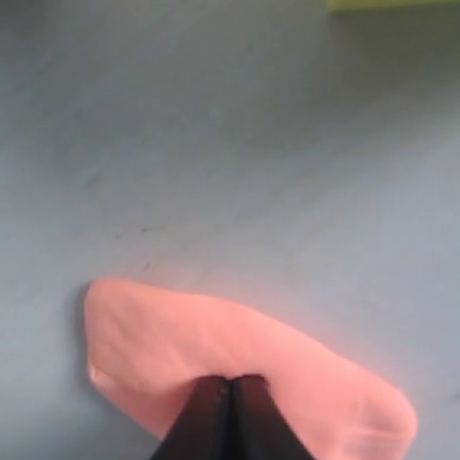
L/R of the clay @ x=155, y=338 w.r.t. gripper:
left
